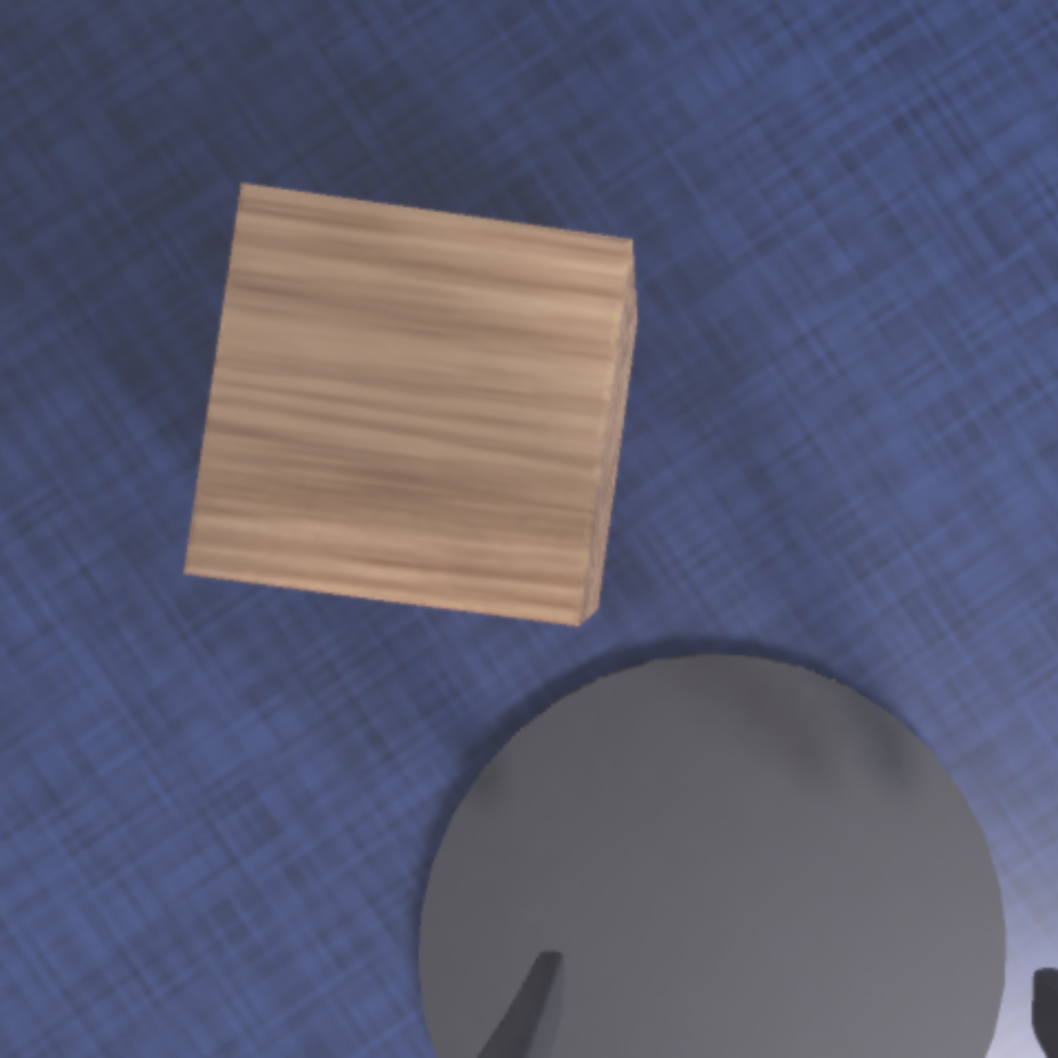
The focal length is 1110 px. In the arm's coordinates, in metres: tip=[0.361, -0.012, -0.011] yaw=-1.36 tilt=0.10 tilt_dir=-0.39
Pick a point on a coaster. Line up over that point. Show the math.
Coaster: at (717, 876)
Where the gripper would land: (770, 911)
Error right in the image: about -0.008 m
Error up in the image: about 0.006 m
Image right, in the arm's axes = (cos(yaw), sin(yaw)) = (cos(-1.36), sin(-1.36)) = (0.209, -0.978)
Image up, in the arm's axes = (-sin(yaw), cos(yaw)) = (0.978, 0.209)
Move = error right * image right + error up * image up = -0.008 * (0.209, -0.978) + 0.006 * (0.978, 0.209) = (0.004, 0.009) m
Goal = tip + move = (0.361, -0.012) + (0.004, 0.009) = (0.365, -0.003) m
Length of the move = sqrt(0.004^2 + 0.009^2) = 0.010 m
Lined up before the move (within 0.02 m)? 0.010 < 0.02, so yes
